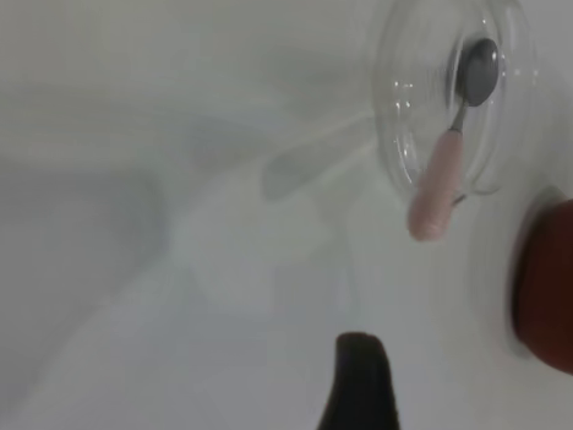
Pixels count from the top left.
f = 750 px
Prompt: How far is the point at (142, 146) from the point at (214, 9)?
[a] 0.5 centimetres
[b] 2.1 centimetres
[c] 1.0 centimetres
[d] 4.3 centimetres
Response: [d]

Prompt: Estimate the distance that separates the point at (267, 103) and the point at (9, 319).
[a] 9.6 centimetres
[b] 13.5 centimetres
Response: [a]

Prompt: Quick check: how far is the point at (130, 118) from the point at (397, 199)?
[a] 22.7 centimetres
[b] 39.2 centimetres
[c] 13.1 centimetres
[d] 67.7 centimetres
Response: [c]

